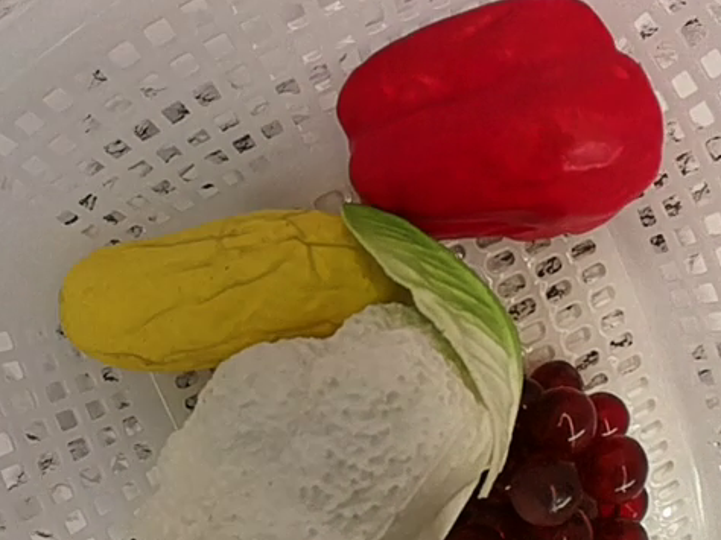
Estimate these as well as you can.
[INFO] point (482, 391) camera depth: 10.1 cm
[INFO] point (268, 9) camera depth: 11.6 cm
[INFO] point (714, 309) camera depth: 14.8 cm
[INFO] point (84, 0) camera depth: 9.5 cm
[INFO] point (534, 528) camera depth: 12.9 cm
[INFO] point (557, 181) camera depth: 12.3 cm
